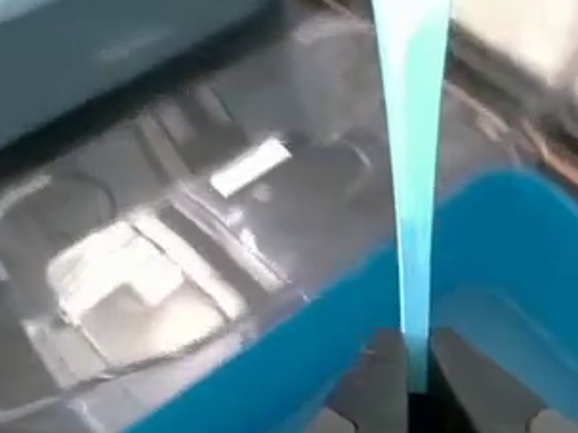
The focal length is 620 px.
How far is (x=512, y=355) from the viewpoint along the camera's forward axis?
0.780 feet

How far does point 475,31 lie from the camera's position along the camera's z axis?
329mm

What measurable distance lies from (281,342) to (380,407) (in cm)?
12.5

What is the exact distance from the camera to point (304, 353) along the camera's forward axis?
209 millimetres

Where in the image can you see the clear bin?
[58, 277]

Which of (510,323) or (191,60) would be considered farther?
(191,60)

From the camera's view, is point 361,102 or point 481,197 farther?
point 361,102

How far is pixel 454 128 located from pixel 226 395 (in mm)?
180

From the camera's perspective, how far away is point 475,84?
0.318 meters

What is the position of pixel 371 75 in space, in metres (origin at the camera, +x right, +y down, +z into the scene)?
(0.044, -0.074, 0.328)

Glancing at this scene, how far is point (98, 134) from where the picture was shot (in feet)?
1.049

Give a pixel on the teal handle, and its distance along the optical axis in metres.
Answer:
[411, 142], 0.102 metres

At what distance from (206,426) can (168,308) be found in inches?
2.99

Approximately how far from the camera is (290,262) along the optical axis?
0.896ft

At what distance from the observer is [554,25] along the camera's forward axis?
336mm

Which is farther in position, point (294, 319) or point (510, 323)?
point (510, 323)

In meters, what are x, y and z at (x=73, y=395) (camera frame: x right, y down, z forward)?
(-0.084, 0.071, 0.249)

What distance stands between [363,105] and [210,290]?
123mm

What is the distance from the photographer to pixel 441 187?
0.286 m
